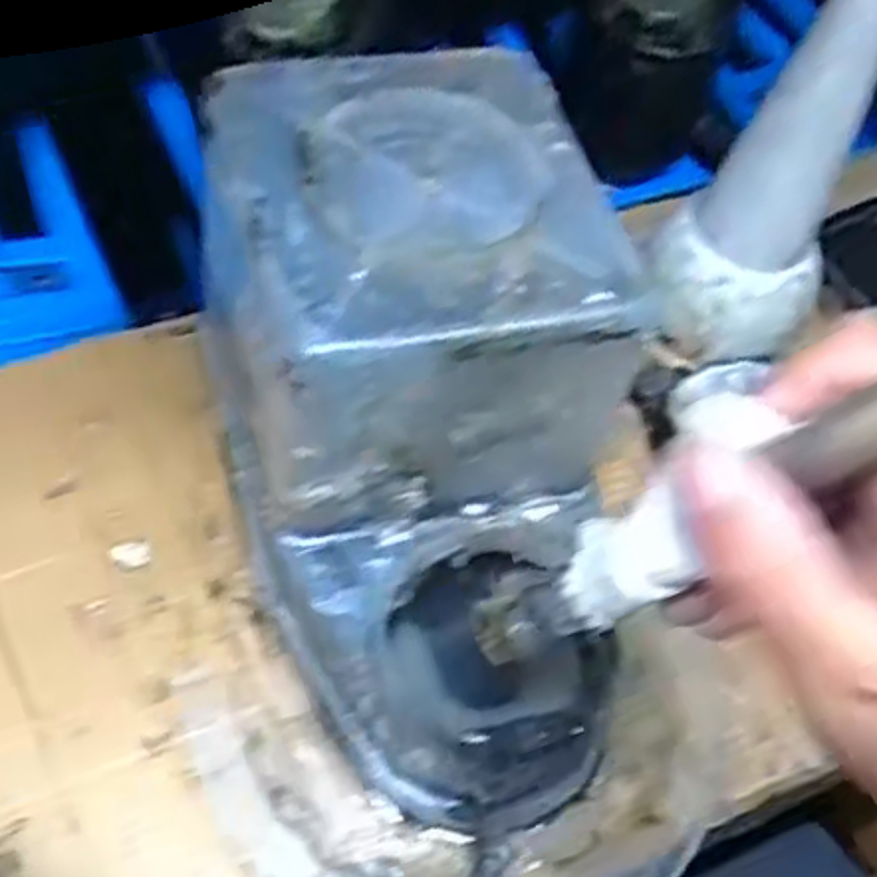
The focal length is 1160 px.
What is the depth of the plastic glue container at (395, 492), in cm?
32.9
